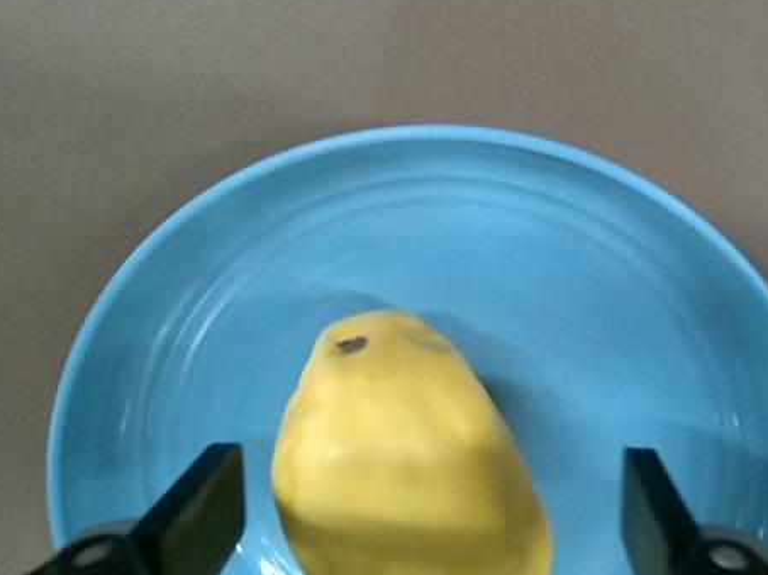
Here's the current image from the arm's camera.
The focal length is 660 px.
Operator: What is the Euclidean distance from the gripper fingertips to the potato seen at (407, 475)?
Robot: It's 3.7 cm.
